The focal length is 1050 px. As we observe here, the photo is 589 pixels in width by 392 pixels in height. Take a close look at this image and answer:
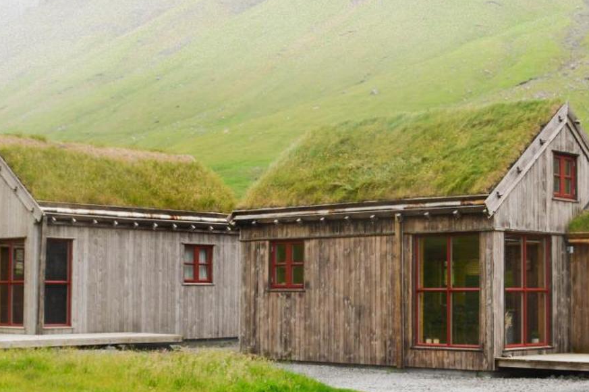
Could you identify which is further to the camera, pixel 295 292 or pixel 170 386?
pixel 295 292

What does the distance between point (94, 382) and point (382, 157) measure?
413 inches

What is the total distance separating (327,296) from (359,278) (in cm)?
117

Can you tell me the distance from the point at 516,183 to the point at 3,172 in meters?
15.4

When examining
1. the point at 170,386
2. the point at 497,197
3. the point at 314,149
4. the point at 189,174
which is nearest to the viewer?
the point at 170,386

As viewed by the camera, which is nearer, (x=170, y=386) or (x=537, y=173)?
(x=170, y=386)

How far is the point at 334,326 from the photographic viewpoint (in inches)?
1025

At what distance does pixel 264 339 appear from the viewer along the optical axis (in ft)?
90.6

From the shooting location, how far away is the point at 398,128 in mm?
27839

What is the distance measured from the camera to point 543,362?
22.5 m

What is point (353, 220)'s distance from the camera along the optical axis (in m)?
25.8

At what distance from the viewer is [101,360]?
2157 cm

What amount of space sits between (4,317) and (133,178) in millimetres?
5544

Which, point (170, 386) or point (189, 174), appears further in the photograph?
point (189, 174)

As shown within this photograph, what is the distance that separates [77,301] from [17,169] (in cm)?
415

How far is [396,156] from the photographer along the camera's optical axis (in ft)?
87.5

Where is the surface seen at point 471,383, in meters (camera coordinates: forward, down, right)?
(21.73, 3.95, 3.72)

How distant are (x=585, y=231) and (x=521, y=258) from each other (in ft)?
5.91

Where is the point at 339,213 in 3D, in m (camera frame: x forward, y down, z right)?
(25.89, 0.43, 1.11)

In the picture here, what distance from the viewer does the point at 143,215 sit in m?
31.5

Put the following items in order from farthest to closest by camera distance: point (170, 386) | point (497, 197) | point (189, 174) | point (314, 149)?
point (189, 174)
point (314, 149)
point (497, 197)
point (170, 386)

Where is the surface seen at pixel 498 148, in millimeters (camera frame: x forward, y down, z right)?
(24277, -1124, 4797)

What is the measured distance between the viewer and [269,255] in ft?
91.3
